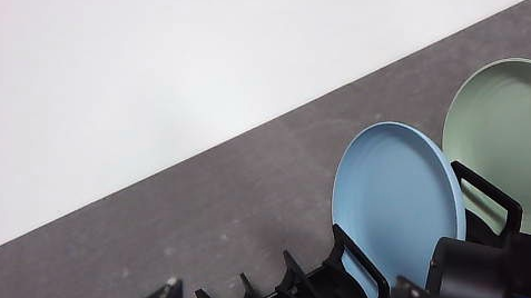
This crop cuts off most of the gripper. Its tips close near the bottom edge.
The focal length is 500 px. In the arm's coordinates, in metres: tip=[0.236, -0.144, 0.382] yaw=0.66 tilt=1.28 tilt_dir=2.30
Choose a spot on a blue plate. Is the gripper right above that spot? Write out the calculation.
Blue plate: at (395, 198)
Spot straight below the gripper: below the image
Gap right in the image ≈ 0.062 m
Gap up in the image ≈ 0.342 m
Image right, in the arm's axes = (cos(yaw), sin(yaw)) = (cos(0.66), sin(0.66)) = (0.790, 0.613)
Image up, in the arm's axes = (-sin(yaw), cos(yaw)) = (-0.613, 0.790)
Move = gap right × image right + gap up × image up = 0.062 × (0.790, 0.613) + 0.342 × (-0.613, 0.790) = (-0.161, 0.308) m
Goal = tip + move = (0.236, -0.144) + (-0.161, 0.308) = (0.075, 0.164) m
Length of the move = √((-0.161)² + 0.308²) = 0.348 m
Lined up (within 0.02 m)? 0.348 ≥ 0.02, so no
